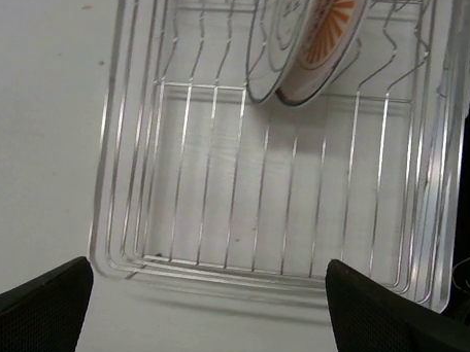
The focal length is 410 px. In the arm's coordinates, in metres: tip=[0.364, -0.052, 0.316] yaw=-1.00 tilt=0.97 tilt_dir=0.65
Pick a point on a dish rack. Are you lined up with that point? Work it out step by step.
Dish rack: at (227, 191)
Going straight down, the gripper lands at: (251, 259)
Error right in the image ≈ -0.027 m
Error up in the image ≈ 0.076 m
Image right, in the arm's axes = (cos(yaw), sin(yaw)) = (cos(-1.00), sin(-1.00)) = (0.540, -0.841)
Image up, in the arm's axes = (-sin(yaw), cos(yaw)) = (0.841, 0.540)
Move = error right · image right + error up · image up = -0.027 · (0.540, -0.841) + 0.076 · (0.841, 0.540) = (0.049, 0.064) m
Goal = tip + move = (0.364, -0.052) + (0.049, 0.064) = (0.413, 0.012) m
Length of the move = √(0.049² + 0.064²) = 0.081 m
Lined up (within 0.02 m)? 0.081 ≥ 0.02, so no
